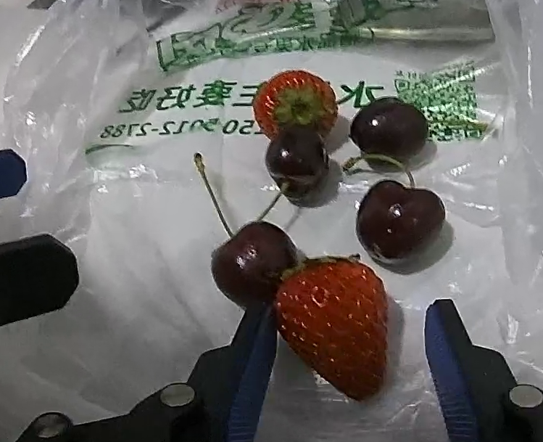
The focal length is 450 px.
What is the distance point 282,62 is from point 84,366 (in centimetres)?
18.8

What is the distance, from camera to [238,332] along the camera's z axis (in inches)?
4.28

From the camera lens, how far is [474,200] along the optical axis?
0.504 feet

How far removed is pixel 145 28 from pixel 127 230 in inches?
5.40

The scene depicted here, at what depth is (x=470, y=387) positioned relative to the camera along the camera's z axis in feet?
0.259

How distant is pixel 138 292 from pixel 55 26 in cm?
12.9

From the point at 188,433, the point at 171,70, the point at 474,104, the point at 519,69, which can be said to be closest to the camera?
the point at 188,433

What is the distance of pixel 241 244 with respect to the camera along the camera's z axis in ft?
0.454

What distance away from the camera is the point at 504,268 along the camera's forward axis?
0.441ft

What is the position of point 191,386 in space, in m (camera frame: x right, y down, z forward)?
(-0.018, 0.035, 0.090)

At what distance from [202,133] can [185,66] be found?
7.1cm

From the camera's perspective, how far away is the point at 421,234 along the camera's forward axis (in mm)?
133

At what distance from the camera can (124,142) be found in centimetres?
22.7

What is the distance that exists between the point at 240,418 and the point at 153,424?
18mm

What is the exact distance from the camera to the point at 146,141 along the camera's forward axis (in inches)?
8.76

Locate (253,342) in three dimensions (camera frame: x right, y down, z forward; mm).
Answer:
(-5, 29, 104)

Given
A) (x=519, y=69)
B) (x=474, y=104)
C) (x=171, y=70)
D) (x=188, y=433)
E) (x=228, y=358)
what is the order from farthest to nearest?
(x=171, y=70) > (x=474, y=104) > (x=519, y=69) > (x=228, y=358) > (x=188, y=433)

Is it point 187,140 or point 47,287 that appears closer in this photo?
point 47,287

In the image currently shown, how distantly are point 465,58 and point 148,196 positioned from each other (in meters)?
0.172

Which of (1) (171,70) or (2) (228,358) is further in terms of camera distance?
(1) (171,70)

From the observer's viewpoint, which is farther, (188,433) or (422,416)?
(422,416)

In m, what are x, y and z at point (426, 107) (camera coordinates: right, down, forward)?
(0.070, -0.052, 0.191)

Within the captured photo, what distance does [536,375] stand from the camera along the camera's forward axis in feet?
0.358
